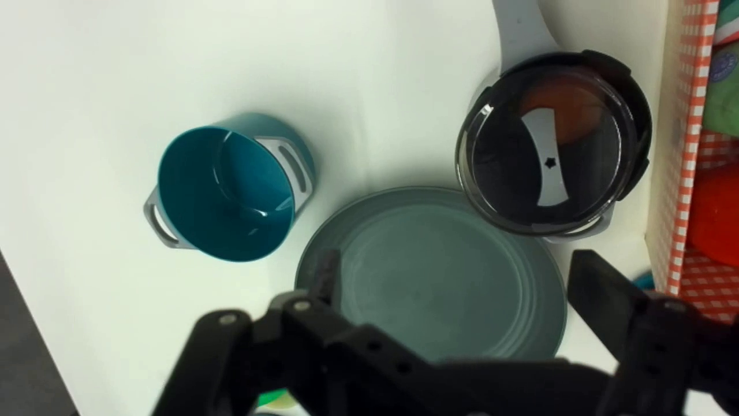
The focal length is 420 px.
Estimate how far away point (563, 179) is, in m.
0.28
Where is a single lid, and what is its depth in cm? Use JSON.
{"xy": [548, 153], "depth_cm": 26.7}
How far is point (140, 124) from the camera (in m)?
0.41
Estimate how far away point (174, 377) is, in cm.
8.9
